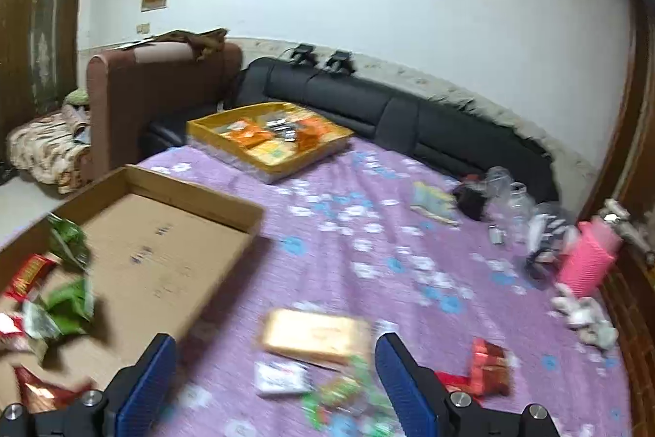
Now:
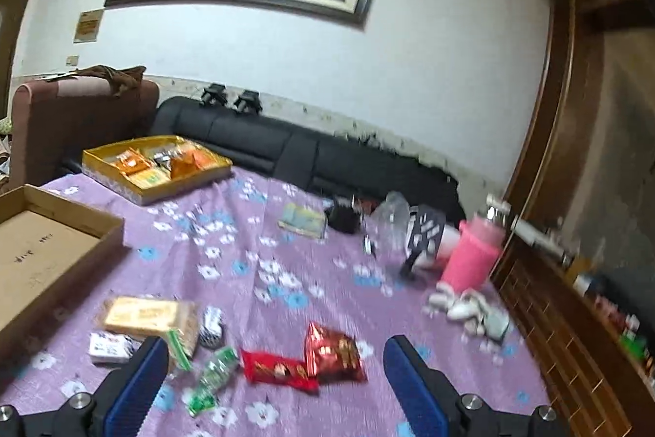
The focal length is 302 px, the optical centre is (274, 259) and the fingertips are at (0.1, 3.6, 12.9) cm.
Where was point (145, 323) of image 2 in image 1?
[320, 346]
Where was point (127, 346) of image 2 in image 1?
[306, 377]
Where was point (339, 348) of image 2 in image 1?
[497, 364]
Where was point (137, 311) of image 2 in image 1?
[308, 331]
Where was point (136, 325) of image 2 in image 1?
[308, 348]
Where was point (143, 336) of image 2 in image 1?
[321, 360]
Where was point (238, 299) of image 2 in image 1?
[400, 305]
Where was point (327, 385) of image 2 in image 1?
[484, 402]
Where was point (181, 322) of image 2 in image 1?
[360, 344]
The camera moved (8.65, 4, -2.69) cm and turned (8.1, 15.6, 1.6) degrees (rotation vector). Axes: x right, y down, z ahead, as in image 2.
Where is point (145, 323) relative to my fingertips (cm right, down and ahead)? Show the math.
In image 1: (320, 346)
Lens distortion: too large to triangulate
Depth by eye ≈ 23.0 cm
Right of the camera ≈ -10.7 cm
Down from the camera ≈ 5.3 cm
From the fingertips = (right, down, depth) - fingertips = (-10.7, 5.3, 23.0) - (0.1, 3.6, 12.9) = (-10.8, 1.7, 10.1) cm
Would the fingertips close on that exact spot? no
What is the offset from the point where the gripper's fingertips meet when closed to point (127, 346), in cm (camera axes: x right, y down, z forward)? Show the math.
In image 1: (306, 377)
Lens distortion: too large to triangulate
Depth by eye ≈ 20.8 cm
Right of the camera ≈ -11.5 cm
Down from the camera ≈ 6.8 cm
From the fingertips = (right, down, depth) - fingertips = (-11.5, 6.8, 20.8) - (0.1, 3.6, 12.9) = (-11.6, 3.2, 7.9) cm
Would the fingertips close on that exact spot? no
